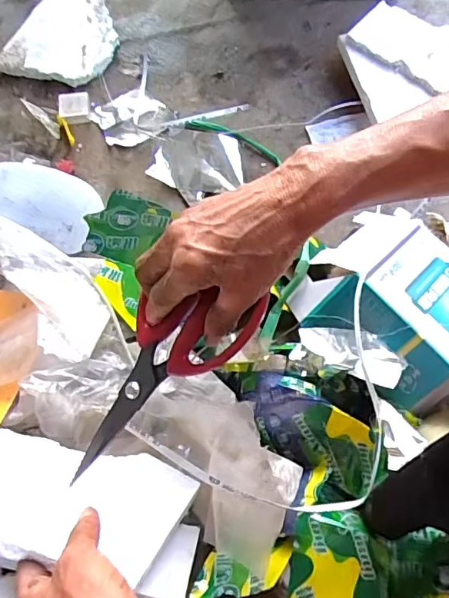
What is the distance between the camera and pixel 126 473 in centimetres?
42.8

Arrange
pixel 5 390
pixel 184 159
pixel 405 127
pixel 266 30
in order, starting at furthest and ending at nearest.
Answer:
pixel 266 30 → pixel 184 159 → pixel 5 390 → pixel 405 127

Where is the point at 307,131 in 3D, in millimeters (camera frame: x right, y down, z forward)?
(100, -203, 600)

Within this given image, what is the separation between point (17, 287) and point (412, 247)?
0.384 meters

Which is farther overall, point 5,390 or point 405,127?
point 5,390

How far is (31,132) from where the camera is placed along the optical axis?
1.949ft

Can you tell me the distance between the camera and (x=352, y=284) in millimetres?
451

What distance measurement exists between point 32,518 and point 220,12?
63.4 centimetres

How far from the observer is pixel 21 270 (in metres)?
0.500

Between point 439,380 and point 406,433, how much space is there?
0.102m

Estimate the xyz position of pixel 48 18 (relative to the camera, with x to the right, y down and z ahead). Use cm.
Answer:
(-22.7, -36.3, 64.9)

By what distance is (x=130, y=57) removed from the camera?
64.4 cm

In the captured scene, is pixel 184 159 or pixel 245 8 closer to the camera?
pixel 184 159

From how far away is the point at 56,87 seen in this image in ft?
2.070

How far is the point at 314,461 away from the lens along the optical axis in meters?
0.401

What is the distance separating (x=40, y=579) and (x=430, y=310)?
1.210ft

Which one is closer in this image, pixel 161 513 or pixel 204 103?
pixel 161 513

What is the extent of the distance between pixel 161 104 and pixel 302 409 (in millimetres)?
413

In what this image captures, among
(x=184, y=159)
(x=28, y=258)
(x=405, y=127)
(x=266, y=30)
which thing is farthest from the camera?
(x=266, y=30)

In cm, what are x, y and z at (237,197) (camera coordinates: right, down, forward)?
(0.9, -6.4, 31.4)

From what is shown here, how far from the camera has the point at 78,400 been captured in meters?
0.444

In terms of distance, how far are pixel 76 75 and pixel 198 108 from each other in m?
0.157

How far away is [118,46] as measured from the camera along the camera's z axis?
643 mm
